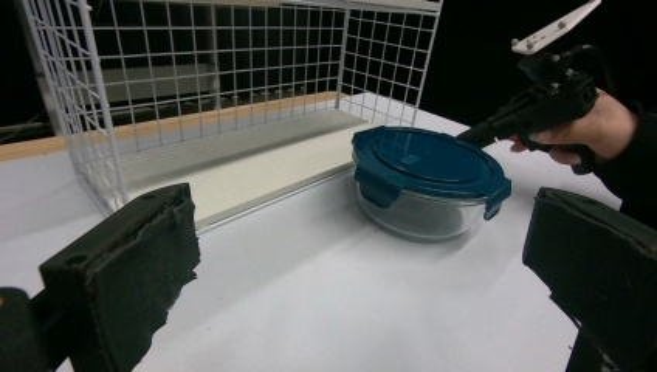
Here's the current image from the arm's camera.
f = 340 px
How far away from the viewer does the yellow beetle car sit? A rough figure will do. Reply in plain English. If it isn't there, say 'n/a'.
n/a
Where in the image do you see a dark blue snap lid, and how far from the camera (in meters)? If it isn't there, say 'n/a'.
[422, 160], 0.35 m
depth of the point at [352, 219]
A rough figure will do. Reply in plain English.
The range from the camera to the point at [352, 219] is 0.34 m.
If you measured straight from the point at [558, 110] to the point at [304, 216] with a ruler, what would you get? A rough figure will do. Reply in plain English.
A string stretched from the point at [558, 110] to the point at [304, 216] would measure 0.27 m.
